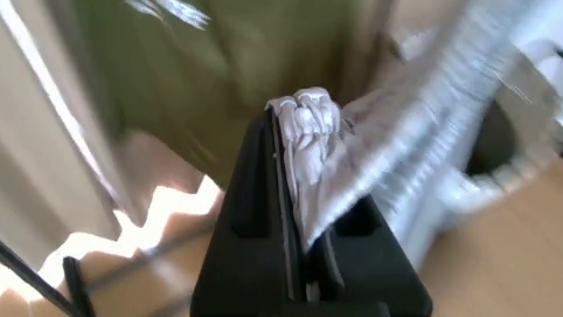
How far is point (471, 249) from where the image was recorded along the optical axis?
1.128 meters

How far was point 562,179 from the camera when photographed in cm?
128.6

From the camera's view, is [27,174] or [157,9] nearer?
[157,9]

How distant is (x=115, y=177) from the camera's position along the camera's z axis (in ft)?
2.697

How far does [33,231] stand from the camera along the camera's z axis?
0.860m

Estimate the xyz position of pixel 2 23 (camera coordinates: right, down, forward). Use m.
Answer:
(-0.382, -0.184, 0.493)

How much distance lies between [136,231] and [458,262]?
88.3 centimetres

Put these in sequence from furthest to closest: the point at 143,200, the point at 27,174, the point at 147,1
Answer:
the point at 143,200 → the point at 27,174 → the point at 147,1

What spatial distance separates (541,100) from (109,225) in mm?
1055

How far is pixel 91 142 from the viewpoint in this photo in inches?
28.38

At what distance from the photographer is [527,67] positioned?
0.928m

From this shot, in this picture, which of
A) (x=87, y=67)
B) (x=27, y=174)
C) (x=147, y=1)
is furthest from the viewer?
(x=27, y=174)

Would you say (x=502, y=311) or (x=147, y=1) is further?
(x=502, y=311)

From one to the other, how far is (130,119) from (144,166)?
0.698ft

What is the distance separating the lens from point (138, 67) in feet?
1.892

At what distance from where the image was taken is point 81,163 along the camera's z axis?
747 mm

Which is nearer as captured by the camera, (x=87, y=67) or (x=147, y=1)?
(x=147, y=1)

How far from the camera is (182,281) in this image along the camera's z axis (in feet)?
3.325

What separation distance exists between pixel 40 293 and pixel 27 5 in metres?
0.526

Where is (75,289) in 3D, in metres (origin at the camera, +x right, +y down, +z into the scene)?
(-0.521, 0.330, 0.956)

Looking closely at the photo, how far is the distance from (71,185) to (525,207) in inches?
49.58

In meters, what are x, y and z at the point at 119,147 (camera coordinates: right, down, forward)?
(-0.334, -0.023, 0.771)

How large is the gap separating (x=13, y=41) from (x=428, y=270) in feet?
3.482
